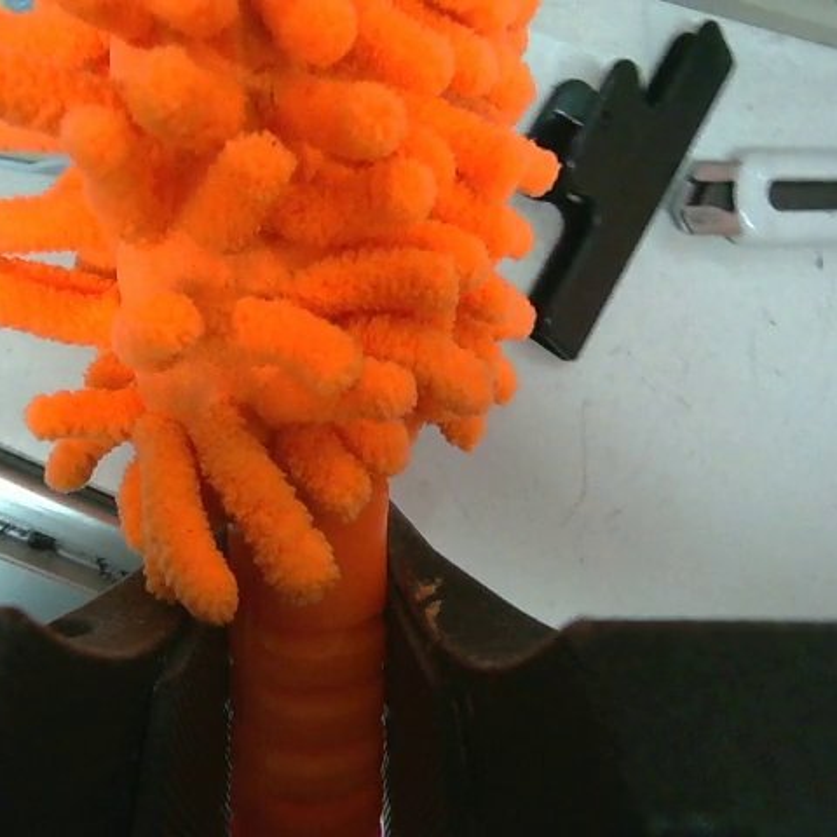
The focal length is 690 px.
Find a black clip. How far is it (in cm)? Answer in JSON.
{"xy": [621, 138], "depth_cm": 17.9}
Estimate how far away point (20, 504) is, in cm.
16.7
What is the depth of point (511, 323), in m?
0.095
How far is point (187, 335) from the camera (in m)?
0.075
